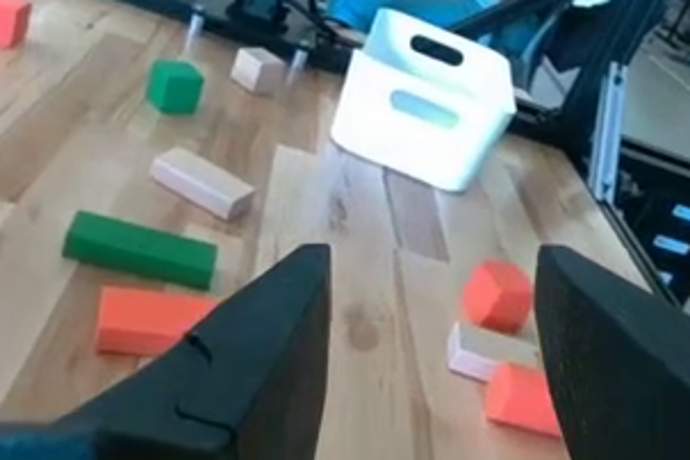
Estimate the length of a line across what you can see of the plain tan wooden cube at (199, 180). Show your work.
Physical span ≈ 6.3 cm
Opposite edges: (158, 158), (246, 206)
Apparent span = √((246 - 158)² + (206 - 158)²) = 100 px
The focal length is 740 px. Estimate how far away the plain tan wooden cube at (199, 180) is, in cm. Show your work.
Distance from the camera = focal length · physical span / apparent span = 740 · 6.3 / 100 = 46.6 cm
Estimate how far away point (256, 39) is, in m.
0.739
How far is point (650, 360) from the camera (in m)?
0.072
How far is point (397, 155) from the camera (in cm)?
60.0
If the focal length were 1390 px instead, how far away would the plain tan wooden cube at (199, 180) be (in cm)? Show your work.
Distance from the camera = focal length · physical span / apparent span = 1390 · 6.3 / 100 = 87.6 cm
